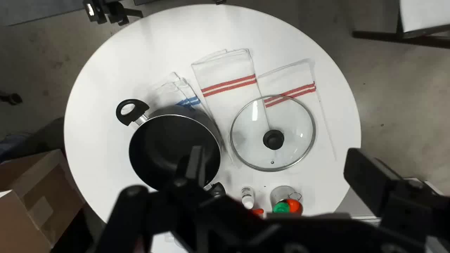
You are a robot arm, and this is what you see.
how wide would u say the dark knob at pixel (x=274, y=136) is
Answer in a sentence.
The physical width of the dark knob at pixel (x=274, y=136) comes out to 5.6 cm.
Measure how far the white bottle at pixel (x=247, y=192) and the dark knob at pixel (x=274, y=136) are from each other. Answer in a sentence.
The dark knob at pixel (x=274, y=136) lies at a distance from the white bottle at pixel (x=247, y=192) of about 22.3 cm.
How far from the camera would you say the white bottle is? Answer in a sentence.
Measured from the camera, the white bottle is 82.5 cm away.
